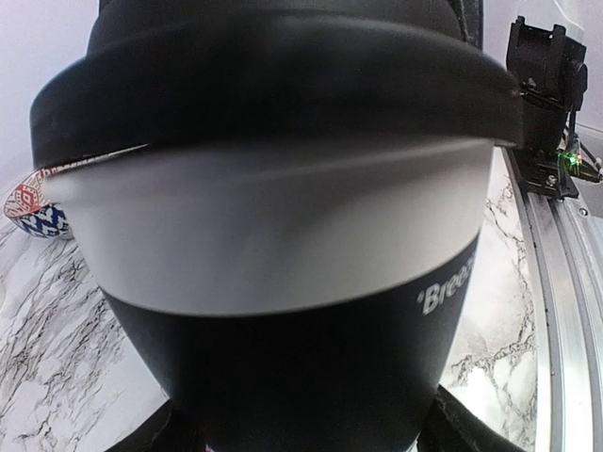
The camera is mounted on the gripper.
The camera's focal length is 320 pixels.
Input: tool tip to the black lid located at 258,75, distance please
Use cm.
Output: Looks like 9.3 cm.
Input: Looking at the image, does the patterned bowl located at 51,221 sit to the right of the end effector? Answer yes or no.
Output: No
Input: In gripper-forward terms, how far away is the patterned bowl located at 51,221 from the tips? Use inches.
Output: Still 4.7 in.
